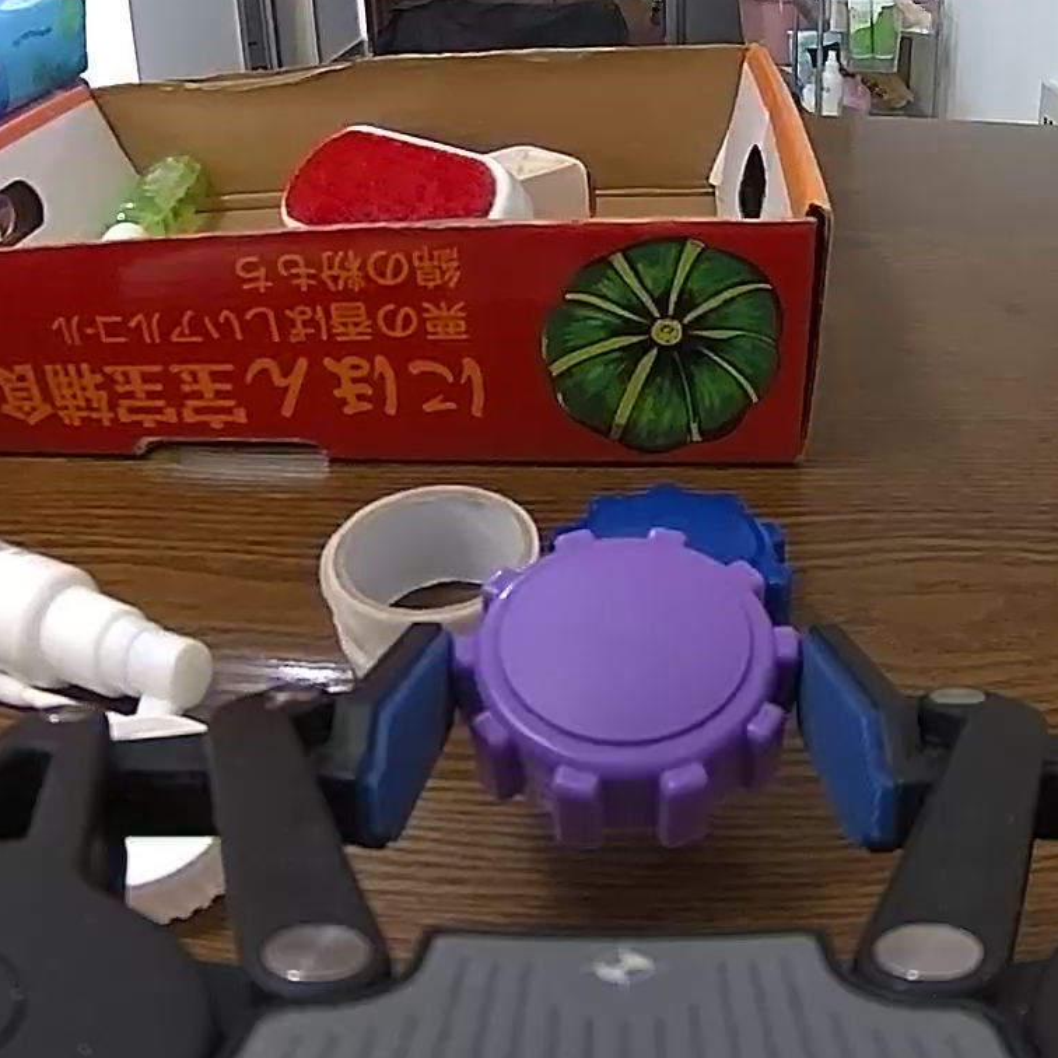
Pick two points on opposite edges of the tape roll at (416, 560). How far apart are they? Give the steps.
Actual size ≈ 4.7 cm
Opposite edges: (325, 603), (534, 523)
Size in the image = √((534 − 325)² + (603 − 523)²) = 224 px
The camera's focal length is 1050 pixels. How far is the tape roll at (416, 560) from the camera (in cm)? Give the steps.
Distance from the camera = focal length × actual size / size in the image = 1050 × 4.7 / 224 = 22.0 cm
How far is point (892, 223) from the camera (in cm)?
44.1
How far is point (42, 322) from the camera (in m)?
0.260
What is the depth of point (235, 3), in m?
3.209
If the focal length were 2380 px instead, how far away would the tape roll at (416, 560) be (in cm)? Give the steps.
Distance from the camera = focal length × actual size / size in the image = 2380 × 4.7 / 224 = 49.9 cm
